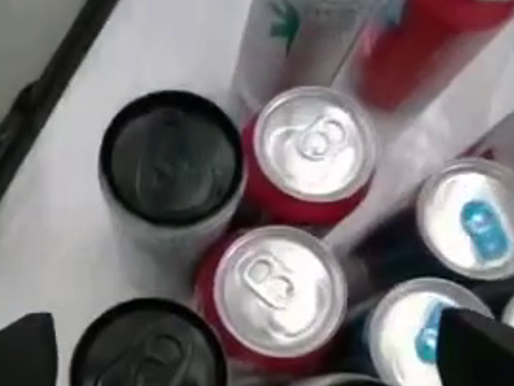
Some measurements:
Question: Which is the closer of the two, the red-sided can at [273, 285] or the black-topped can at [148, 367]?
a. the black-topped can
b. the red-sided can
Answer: a. the black-topped can

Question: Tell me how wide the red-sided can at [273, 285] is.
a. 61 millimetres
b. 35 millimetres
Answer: a. 61 millimetres

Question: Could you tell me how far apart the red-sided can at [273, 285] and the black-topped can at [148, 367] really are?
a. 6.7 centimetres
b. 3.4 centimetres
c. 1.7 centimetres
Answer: a. 6.7 centimetres

